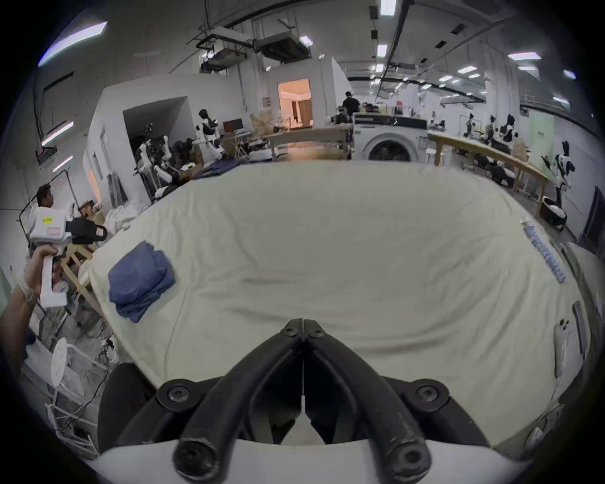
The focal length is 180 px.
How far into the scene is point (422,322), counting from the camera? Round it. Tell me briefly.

Point (422,322) lies at roughly 8 in from the camera.

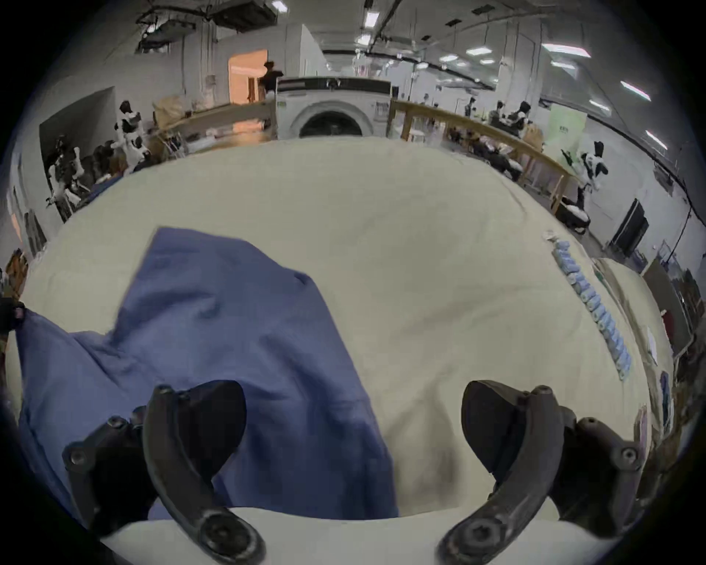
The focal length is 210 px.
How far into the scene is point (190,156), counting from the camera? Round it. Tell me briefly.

Point (190,156) lies at roughly 21 in from the camera.

